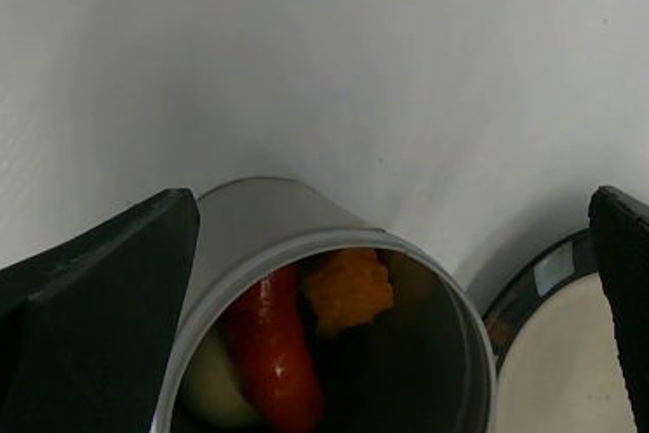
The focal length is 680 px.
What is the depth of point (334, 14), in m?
0.352
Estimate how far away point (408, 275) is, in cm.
26.0
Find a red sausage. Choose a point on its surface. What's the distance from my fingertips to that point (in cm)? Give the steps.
Where the fingertips would meet: pixel (387, 205), depth ≈ 14.9 cm
Red sausage: pixel (263, 333), depth ≈ 24.9 cm
Ahead = object depth - fingertip depth = 24.9 - 14.9 = 10.0 cm
Right of the fingertips ≈ -4.5 cm
Down from the fingertips ≈ 6.0 cm
Total distance = √(ahead² + right² + down²) = √(10.0² + (-4.5)² + 6.0²) = 12.5 cm
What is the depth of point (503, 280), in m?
0.391
